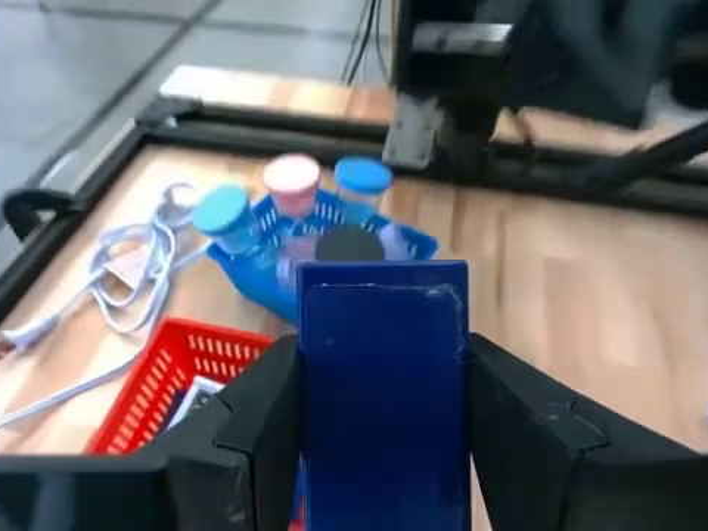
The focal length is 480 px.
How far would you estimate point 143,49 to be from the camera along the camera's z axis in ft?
7.938

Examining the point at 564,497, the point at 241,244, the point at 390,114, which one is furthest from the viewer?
the point at 390,114

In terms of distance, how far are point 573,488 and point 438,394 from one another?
30 millimetres

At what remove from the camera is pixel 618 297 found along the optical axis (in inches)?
16.49

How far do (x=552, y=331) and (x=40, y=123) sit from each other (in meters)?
2.305

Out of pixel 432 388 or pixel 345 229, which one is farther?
pixel 345 229

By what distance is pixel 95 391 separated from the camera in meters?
0.347

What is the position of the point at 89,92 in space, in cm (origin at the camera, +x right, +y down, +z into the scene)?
(-122.4, -80.1, 215.9)

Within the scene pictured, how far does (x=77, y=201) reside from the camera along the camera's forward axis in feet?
1.476

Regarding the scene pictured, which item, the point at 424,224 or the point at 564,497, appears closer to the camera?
the point at 564,497

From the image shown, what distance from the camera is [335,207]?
1.250 feet

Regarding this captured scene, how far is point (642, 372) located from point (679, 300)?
0.301 ft

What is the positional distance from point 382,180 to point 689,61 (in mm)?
191

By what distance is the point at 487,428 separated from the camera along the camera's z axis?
0.090 metres

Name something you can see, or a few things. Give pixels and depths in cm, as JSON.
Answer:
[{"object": "blue tray", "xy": [258, 278], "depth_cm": 35.9}]

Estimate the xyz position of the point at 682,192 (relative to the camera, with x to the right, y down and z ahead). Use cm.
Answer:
(32.8, -7.3, 48.5)

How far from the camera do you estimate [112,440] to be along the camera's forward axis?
0.918ft

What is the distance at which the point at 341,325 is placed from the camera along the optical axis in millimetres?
92
